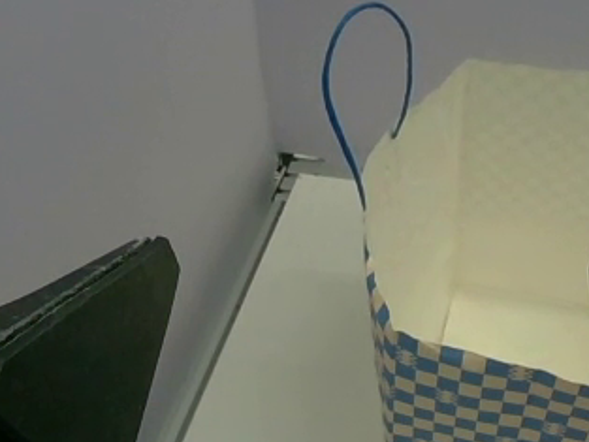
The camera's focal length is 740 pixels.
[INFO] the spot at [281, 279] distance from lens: 770 millimetres
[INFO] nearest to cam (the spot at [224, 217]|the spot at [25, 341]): The spot at [25, 341]
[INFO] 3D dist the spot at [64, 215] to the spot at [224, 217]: 286 millimetres
